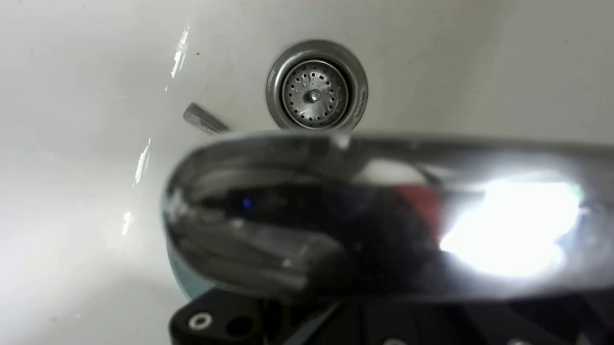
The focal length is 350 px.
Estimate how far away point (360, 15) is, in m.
0.393
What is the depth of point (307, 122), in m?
0.407
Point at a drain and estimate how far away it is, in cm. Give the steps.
Position in the image: (316, 83)
Opposite edges: (267, 85), (366, 85)
Apparent size = 366 - 267 = 99 px
Real size ≈ 11.3 cm
Depth = focal length · real size / apparent size = 350 · 11.3 / 99 = 39.9 cm
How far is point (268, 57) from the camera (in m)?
0.395
